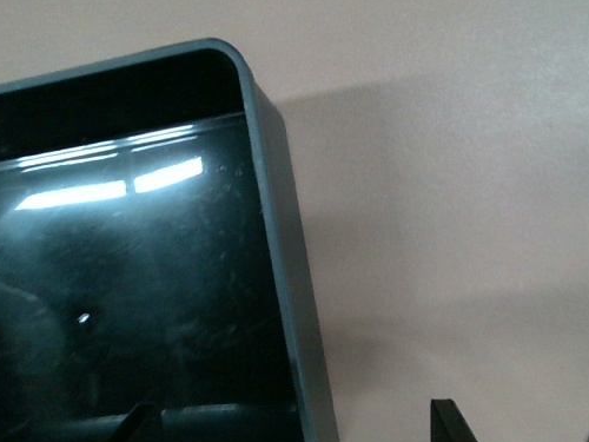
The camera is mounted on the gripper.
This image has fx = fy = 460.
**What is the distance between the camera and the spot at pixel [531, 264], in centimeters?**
25.0 centimeters

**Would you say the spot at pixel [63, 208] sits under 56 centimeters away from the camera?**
yes

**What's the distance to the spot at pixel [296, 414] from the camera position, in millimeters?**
278 millimeters

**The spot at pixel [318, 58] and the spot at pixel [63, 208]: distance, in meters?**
0.180 meters

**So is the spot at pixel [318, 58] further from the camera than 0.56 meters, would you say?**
no

